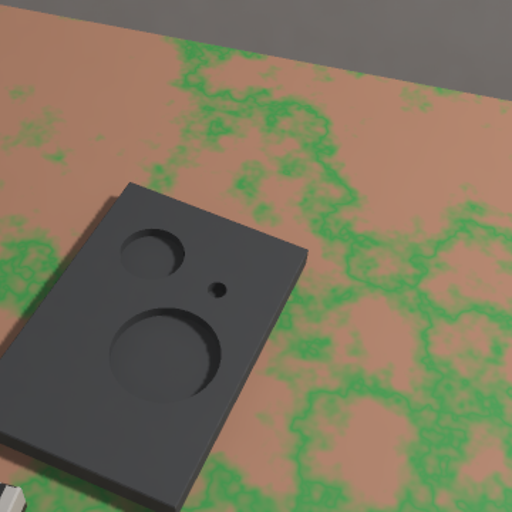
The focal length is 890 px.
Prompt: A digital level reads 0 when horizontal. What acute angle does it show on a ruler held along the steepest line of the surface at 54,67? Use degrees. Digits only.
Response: 0

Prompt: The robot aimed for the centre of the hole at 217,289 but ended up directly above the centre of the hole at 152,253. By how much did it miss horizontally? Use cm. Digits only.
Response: 3

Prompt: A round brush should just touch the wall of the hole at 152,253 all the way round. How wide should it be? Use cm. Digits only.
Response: 3

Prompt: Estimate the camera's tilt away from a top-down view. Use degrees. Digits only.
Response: 38

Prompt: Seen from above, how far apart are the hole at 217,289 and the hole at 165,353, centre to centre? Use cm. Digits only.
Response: 4

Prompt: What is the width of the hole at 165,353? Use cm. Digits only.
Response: 4

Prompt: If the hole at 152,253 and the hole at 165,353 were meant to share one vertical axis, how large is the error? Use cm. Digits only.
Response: 5

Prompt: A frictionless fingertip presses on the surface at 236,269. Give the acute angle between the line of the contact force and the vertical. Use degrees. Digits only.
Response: 0

